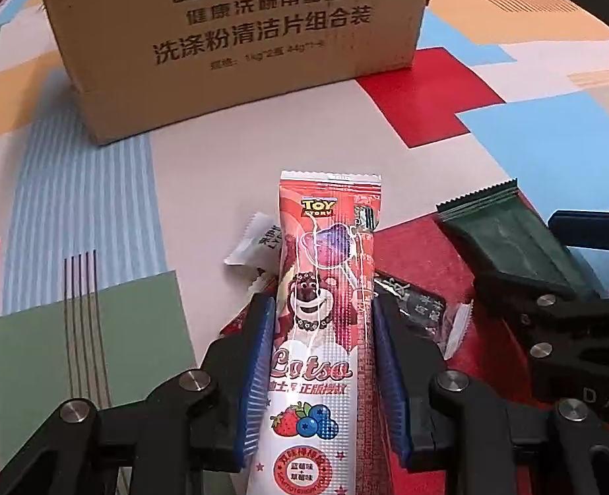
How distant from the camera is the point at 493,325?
0.538ft

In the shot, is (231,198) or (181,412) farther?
(231,198)

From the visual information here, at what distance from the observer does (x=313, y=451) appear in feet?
0.31

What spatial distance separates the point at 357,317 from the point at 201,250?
3.87 inches

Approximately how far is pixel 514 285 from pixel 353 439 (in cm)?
9.3

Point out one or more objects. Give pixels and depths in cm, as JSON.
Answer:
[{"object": "pink Lotso packet", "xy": [320, 348], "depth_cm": 11.2}]

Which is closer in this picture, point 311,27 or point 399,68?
point 311,27

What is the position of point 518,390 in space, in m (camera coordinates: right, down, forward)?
(0.088, 0.063, 0.146)

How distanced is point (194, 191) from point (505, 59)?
27.8 centimetres

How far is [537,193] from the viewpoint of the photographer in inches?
8.09

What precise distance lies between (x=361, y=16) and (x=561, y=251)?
180mm

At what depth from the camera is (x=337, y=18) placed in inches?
8.51

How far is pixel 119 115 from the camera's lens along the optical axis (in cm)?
21.7

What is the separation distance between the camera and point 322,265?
0.13 m

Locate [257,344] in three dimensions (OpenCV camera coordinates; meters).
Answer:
(-0.011, 0.024, 0.097)

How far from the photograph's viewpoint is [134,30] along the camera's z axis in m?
0.18

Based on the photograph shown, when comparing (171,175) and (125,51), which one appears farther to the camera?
(171,175)

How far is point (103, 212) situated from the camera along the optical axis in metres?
0.20
